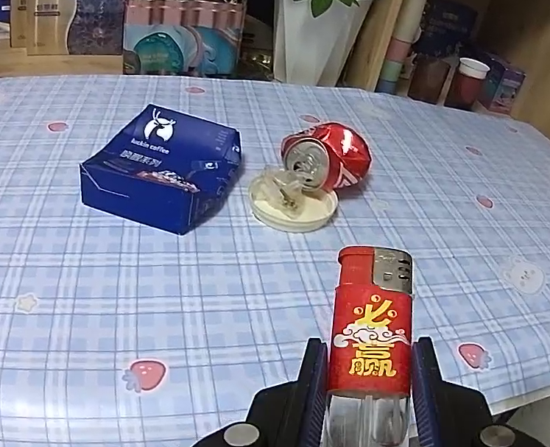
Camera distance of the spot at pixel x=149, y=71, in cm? Around 71.1 centimetres
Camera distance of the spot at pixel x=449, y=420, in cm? Around 8.0 centimetres
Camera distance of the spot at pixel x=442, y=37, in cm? Around 100.2 centimetres
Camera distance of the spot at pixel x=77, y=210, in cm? Around 40.7 centimetres
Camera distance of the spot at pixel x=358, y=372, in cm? Around 11.6 centimetres
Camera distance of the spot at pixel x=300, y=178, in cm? Around 45.5 centimetres
